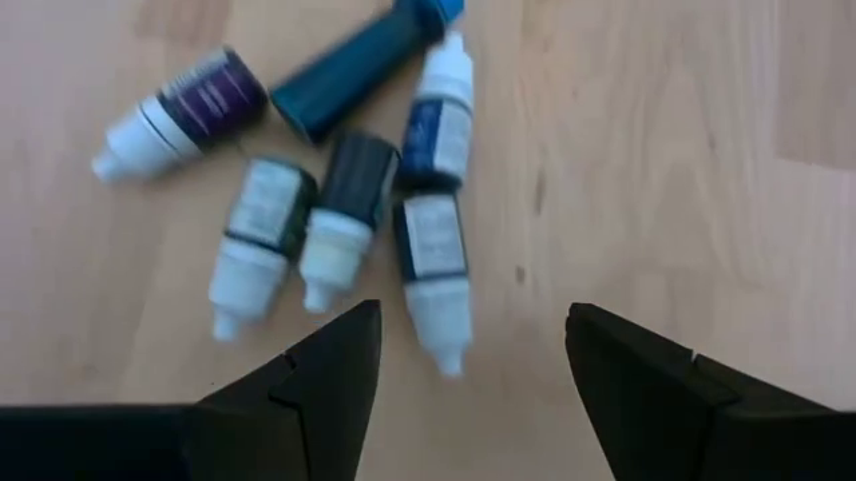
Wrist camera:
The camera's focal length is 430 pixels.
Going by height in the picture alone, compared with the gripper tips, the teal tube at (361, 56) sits higher.
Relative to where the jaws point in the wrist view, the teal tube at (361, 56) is 2.5 in up.
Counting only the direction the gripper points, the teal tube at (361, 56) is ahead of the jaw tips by 1.7 in.
